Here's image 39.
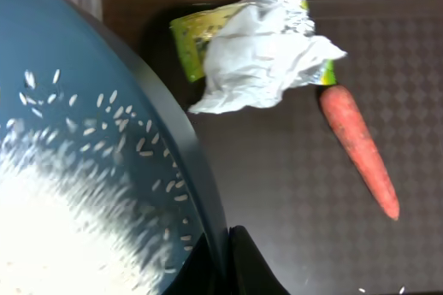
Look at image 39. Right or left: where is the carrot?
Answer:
right
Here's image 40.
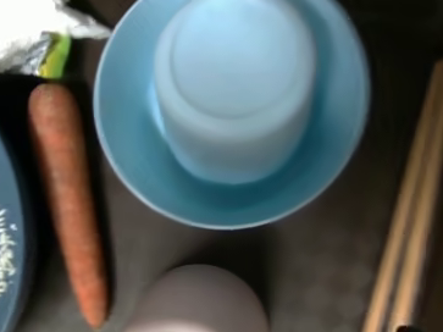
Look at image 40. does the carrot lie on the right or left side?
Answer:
left
